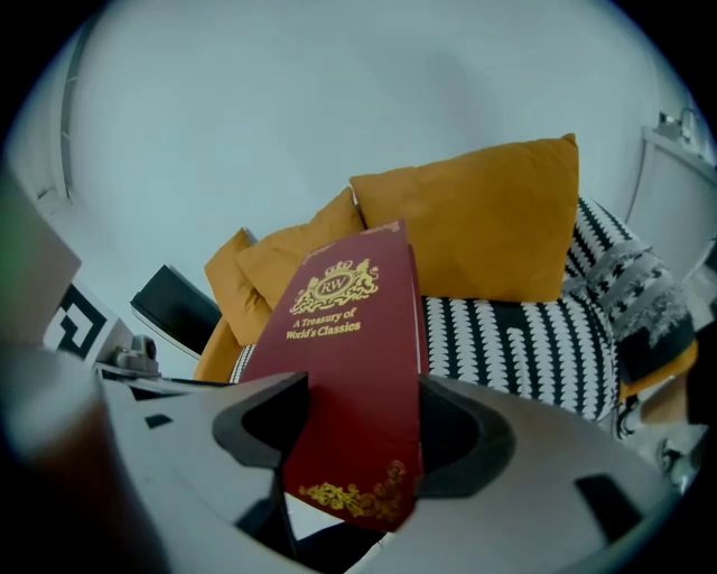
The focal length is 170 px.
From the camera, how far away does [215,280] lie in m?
0.670

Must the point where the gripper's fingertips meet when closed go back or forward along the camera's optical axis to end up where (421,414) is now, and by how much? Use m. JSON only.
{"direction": "back", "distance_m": 0.037}

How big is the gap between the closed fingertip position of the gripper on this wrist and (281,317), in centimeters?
7.9

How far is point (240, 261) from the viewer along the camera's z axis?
544 mm

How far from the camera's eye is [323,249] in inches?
7.51

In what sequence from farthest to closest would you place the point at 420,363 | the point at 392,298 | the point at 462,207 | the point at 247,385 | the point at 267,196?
the point at 267,196
the point at 462,207
the point at 392,298
the point at 420,363
the point at 247,385

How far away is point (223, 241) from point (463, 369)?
42.02 inches

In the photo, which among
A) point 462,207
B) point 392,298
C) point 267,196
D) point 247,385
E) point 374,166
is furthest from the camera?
point 267,196

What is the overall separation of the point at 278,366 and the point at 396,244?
0.445 ft

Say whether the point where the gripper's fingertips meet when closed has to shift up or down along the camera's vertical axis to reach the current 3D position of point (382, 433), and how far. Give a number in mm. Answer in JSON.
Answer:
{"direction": "down", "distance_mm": 18}

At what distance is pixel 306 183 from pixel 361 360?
0.592m

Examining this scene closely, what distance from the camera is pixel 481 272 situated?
1.117 ft

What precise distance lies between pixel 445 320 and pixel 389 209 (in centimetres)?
31.6

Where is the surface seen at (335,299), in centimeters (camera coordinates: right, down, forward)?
(-2.0, 0.7, 13.1)

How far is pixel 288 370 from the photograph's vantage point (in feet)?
0.365

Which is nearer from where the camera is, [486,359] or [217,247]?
[486,359]

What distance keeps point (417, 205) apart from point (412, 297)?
296mm

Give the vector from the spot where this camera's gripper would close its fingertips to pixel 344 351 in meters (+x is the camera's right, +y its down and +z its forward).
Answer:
(-0.003, -0.014, -0.002)

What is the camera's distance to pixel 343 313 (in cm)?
12.1

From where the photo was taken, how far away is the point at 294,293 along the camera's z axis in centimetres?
15.6

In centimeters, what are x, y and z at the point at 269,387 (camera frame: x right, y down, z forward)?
(-4.2, 4.4, 6.6)

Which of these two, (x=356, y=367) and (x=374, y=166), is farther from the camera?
(x=374, y=166)

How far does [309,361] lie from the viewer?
0.359 feet

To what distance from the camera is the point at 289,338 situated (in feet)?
0.418

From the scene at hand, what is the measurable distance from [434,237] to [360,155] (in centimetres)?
33.9

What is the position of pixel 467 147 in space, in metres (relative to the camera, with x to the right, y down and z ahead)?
(0.317, -0.426, 0.363)

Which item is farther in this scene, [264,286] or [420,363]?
[264,286]
